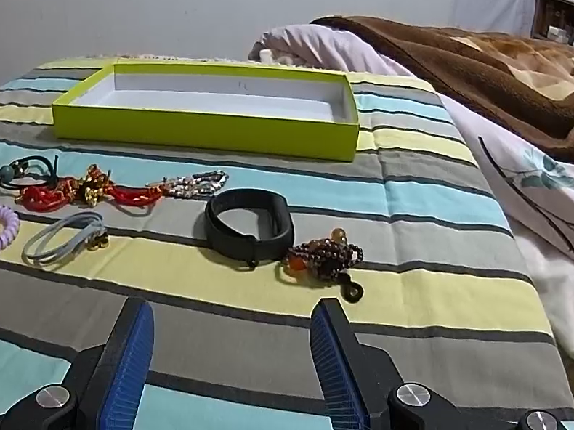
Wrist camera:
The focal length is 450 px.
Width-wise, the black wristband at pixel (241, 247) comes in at 5.1 cm.
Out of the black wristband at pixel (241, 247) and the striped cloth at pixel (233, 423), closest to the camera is the striped cloth.
